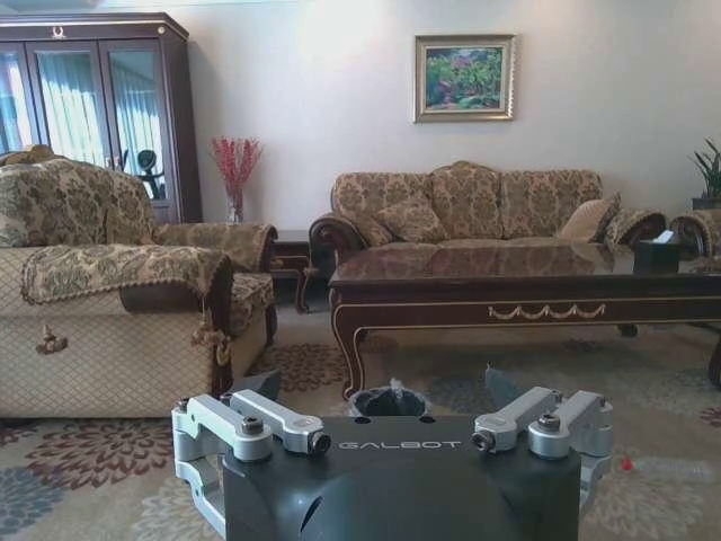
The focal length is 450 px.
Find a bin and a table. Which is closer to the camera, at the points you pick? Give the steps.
Bin: pixel (390, 402), depth ≈ 132.0 cm
Table: pixel (517, 282), depth ≈ 166.7 cm
Comparison: 132.0 < 166.7
Closer to the camera: bin
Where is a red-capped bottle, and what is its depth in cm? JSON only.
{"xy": [655, 463], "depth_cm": 131.2}
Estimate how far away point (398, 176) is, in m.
3.377
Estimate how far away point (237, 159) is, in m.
3.542
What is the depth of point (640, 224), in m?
2.749
